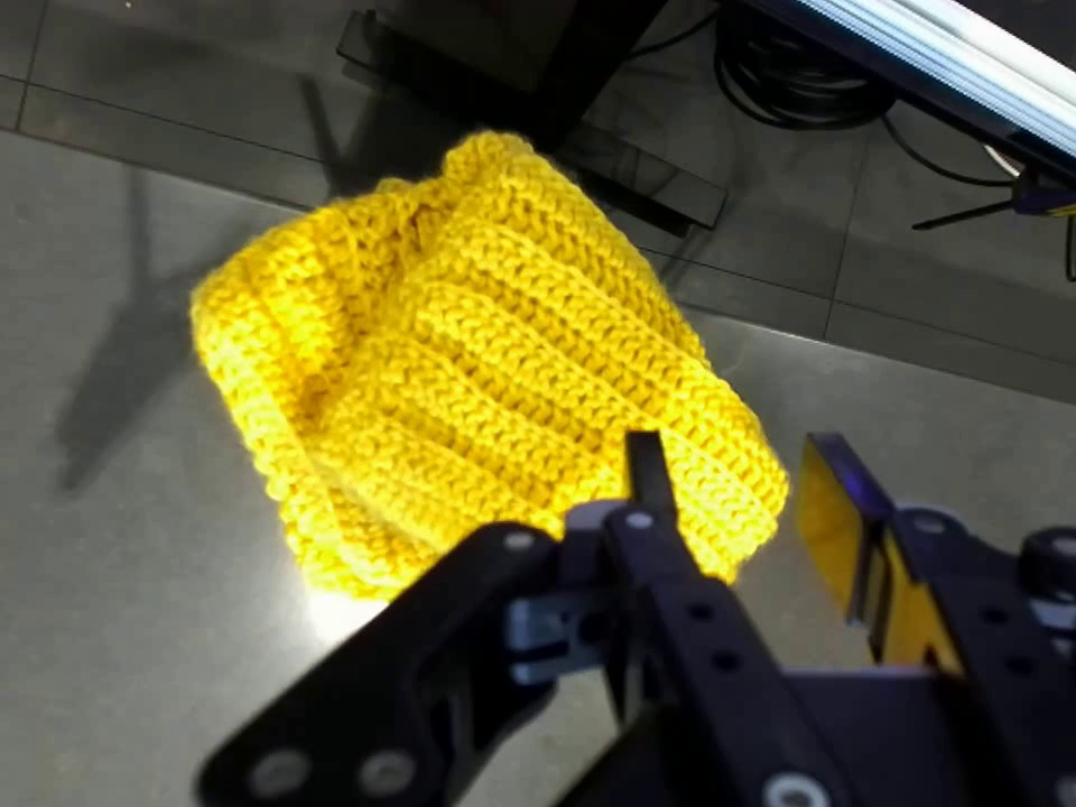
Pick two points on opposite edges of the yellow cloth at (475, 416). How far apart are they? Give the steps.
True span ~ 15.5 cm
Edge pixels: (281, 510), (681, 317)
Span in pixels = sqrt((681 - 281)**2 + (510 - 317)**2) = 444 px
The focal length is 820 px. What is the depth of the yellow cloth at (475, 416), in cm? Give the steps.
Depth = focal length * true span / span in pixels = 820 * 15.5 / 444 = 28.6 cm
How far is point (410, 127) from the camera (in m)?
1.162
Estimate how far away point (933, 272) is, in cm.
129.6
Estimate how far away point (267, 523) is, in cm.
30.9
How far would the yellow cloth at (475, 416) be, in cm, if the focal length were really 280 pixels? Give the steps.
Depth = focal length * true span / span in pixels = 280 * 15.5 / 444 = 9.8 cm
